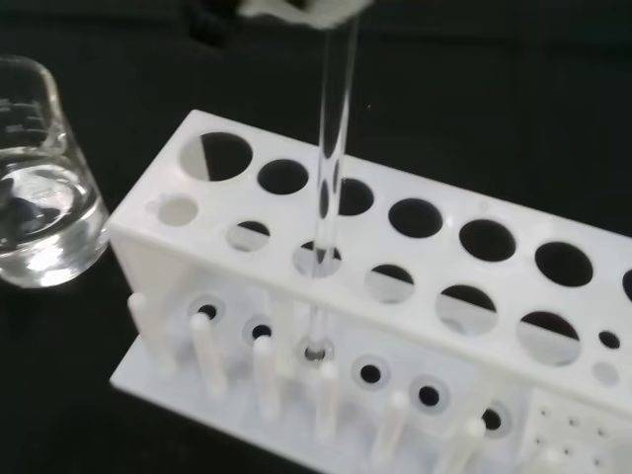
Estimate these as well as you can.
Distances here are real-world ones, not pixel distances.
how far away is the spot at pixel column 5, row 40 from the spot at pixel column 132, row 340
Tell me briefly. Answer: 26.6cm or so.
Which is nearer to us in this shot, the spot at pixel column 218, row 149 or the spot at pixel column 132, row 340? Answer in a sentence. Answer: It looks like the spot at pixel column 132, row 340 is nearer.
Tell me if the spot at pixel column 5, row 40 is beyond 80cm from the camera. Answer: no
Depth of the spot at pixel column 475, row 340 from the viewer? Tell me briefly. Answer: Somewhere near 20.5cm.
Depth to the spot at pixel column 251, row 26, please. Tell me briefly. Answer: Depth: 44.4cm.
